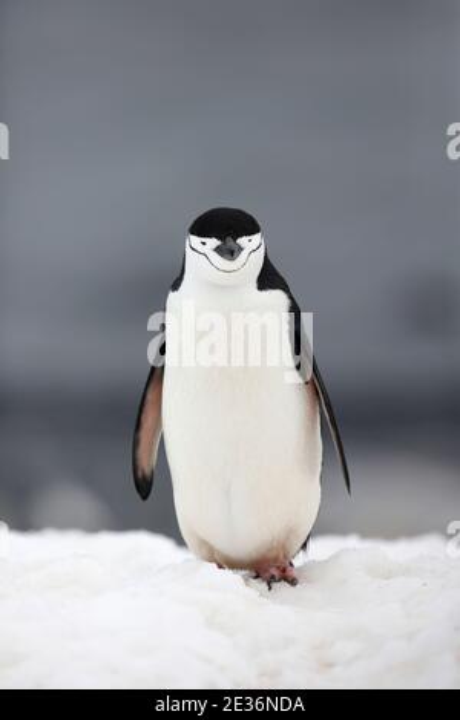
From the chinstrap penguin near 238,414 to point 178,455 it is 15 cm.
The chinstrap penguin near 238,414 lies at roughly 288 cm from the camera.
The camera sees point 253,422 at a depth of 288 cm.
